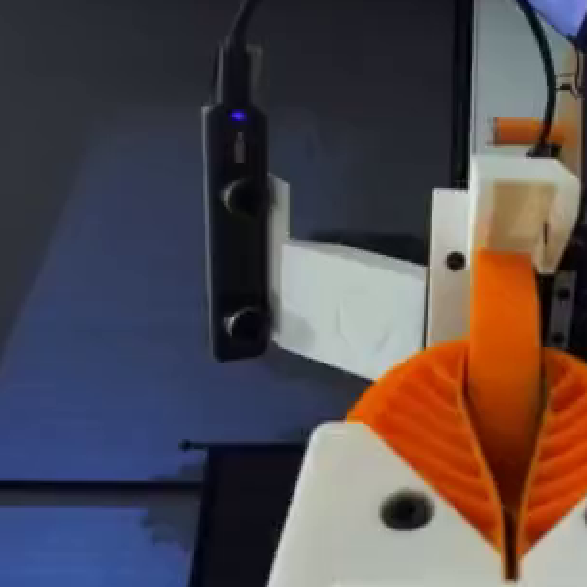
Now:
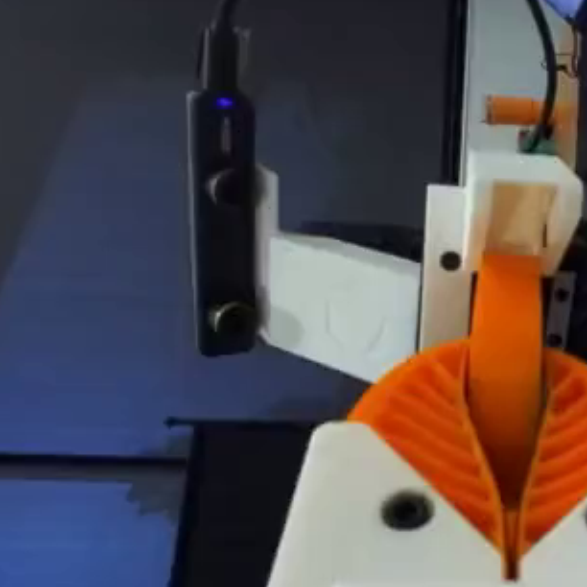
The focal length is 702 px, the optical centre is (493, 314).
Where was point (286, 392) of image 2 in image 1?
[299, 414]
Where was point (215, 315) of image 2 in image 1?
[230, 319]
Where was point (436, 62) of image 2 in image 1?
[442, 86]
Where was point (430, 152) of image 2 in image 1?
[438, 173]
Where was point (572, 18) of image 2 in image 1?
[574, 37]
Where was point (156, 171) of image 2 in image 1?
[169, 199]
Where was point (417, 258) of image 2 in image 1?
[423, 260]
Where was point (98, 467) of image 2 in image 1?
[114, 492]
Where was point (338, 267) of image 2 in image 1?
[346, 271]
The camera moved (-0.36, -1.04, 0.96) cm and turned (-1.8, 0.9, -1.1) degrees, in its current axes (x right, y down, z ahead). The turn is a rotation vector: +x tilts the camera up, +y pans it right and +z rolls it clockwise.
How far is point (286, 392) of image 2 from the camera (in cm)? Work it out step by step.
In image 1: (299, 414)
Lens distortion: small
Without the rotation = (299, 414) rotated by (1.8, -0.9, 1.1) degrees = (286, 388)
Disparity in y = 388 - 392 = -4 px, too small to triangulate
Depth by eye ≈ 221.1 cm
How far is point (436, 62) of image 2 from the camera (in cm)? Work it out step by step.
In image 1: (442, 86)
Lens distortion: small
Without the rotation = (442, 86) rotated by (1.8, -0.9, 1.1) degrees = (435, 60)
Disparity in y = 60 - 62 = -2 px, too small to triangulate
Depth by eye ≈ 237.8 cm
